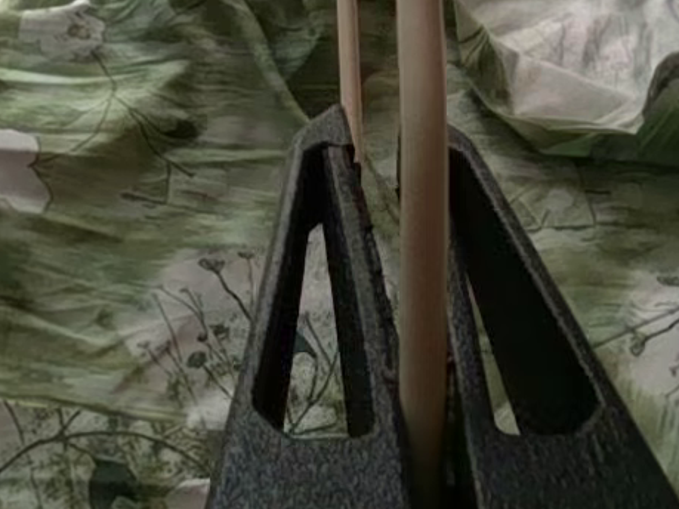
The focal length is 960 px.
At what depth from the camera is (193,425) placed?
0.396 m

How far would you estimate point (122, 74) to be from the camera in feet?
1.555

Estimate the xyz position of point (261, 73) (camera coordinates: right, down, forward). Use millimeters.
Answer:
(-39, -91, 475)

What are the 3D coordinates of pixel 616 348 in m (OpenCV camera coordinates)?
(0.113, 0.038, 0.401)

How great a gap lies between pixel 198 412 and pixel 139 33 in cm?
20.0

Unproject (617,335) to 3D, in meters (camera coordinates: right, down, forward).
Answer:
(0.115, 0.033, 0.403)

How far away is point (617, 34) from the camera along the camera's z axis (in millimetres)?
501

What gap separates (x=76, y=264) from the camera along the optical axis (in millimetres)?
423

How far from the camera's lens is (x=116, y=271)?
42.6 centimetres

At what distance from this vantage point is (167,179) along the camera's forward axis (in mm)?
452

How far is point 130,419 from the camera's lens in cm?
39.3

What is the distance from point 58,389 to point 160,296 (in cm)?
5.8

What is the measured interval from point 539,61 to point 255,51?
0.476 feet

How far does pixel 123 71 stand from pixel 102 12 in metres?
0.040

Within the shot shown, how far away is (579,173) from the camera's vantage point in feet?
1.481

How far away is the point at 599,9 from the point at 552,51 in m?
0.043

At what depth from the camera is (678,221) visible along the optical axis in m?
0.441
